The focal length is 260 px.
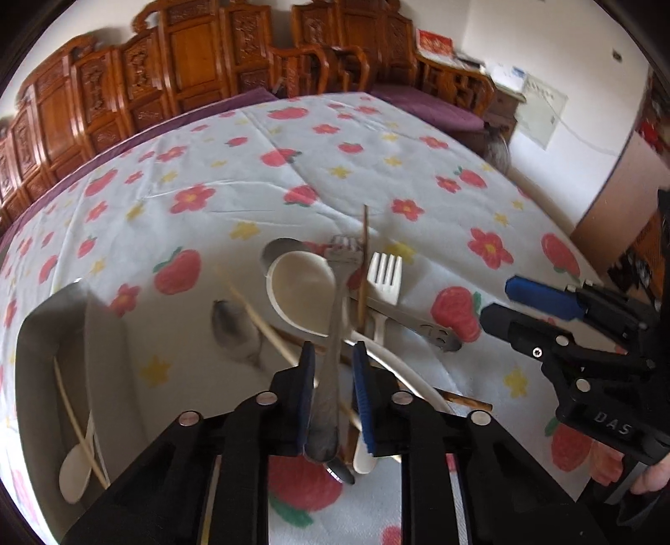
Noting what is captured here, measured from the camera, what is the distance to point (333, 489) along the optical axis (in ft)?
0.38

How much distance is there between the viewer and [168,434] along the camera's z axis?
5.5cm

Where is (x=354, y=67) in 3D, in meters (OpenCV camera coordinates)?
(0.063, -0.701, 0.610)

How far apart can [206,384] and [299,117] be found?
0.45 meters

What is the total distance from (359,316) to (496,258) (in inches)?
6.49

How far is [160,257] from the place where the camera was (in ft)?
0.66

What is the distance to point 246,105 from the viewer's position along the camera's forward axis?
0.73 meters

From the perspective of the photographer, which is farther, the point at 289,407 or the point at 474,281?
the point at 474,281

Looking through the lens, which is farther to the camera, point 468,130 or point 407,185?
point 468,130

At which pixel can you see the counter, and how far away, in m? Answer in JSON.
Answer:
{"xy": [377, 168], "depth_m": 0.296}

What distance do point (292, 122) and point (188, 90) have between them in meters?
0.82

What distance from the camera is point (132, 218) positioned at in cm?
23.3

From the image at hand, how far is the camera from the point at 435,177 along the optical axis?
0.977 ft

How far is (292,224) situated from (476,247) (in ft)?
0.60

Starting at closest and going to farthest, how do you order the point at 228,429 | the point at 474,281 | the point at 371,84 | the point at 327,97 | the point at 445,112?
the point at 228,429, the point at 474,281, the point at 327,97, the point at 371,84, the point at 445,112

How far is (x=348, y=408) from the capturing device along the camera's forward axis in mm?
141

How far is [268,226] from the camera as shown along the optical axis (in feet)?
0.75

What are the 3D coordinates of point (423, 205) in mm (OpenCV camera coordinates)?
(97, -87, 260)
